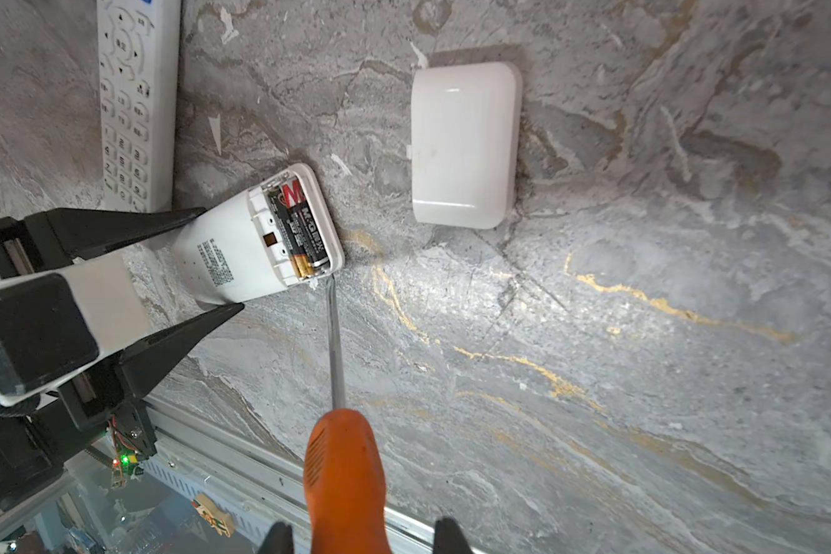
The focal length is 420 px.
Query: How far is the batteries from me, looking through this camera? Use inches. Format: JSON
Result: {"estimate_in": 8}
Query: I need to know which is nearer the camera, the remote control or the white battery cover. Format: JSON
Result: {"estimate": "white battery cover"}
